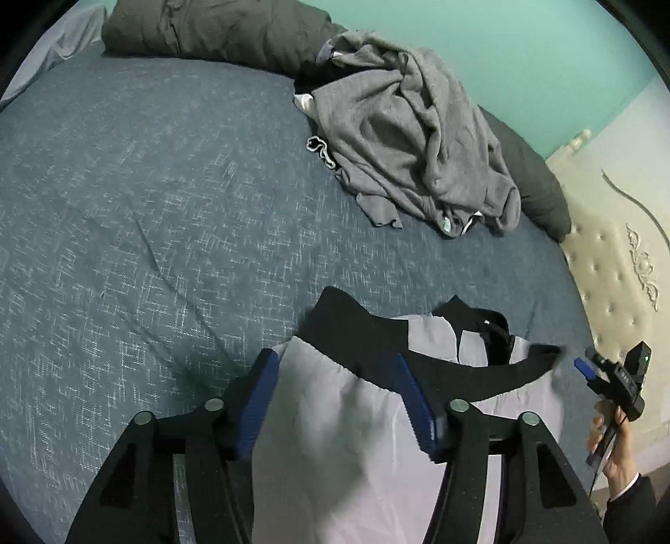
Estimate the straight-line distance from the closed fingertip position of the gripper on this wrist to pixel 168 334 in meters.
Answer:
0.122

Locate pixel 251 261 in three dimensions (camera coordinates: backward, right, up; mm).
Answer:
(-211, -73, 18)

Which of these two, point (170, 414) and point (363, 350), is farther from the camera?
point (363, 350)

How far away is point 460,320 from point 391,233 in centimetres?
14.3

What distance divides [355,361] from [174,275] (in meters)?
0.158

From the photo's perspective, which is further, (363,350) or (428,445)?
(363,350)

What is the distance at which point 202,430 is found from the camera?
2.37 inches

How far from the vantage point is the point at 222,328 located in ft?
0.576

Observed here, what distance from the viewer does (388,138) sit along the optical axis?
310 mm

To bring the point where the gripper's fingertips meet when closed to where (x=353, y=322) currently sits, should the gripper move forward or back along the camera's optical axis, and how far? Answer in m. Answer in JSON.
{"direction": "forward", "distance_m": 0.084}

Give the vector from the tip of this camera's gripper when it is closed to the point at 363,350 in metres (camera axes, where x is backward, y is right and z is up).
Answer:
(-0.073, 0.022, -0.020)

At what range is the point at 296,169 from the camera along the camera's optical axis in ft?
0.954

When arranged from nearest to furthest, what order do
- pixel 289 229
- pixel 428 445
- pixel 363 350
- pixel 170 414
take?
pixel 428 445, pixel 170 414, pixel 363 350, pixel 289 229

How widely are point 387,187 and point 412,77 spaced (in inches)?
7.06

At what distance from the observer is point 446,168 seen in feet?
1.149

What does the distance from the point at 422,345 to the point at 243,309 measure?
173 mm

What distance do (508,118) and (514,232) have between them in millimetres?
636

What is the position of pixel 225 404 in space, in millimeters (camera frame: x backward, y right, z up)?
(-75, -38, -41)

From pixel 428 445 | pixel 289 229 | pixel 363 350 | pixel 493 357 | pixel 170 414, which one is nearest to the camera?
pixel 428 445

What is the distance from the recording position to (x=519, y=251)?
586 millimetres

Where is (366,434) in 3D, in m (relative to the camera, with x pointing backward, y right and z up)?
(-0.163, 0.022, -0.111)

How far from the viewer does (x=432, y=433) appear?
0.217 ft

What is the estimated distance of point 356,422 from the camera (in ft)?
0.548

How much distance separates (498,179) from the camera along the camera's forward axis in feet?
1.517

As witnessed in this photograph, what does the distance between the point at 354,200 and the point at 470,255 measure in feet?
0.820

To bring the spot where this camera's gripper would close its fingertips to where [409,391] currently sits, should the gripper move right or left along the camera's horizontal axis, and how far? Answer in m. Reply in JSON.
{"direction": "right", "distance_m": 0.029}

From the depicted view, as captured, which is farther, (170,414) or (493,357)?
(493,357)
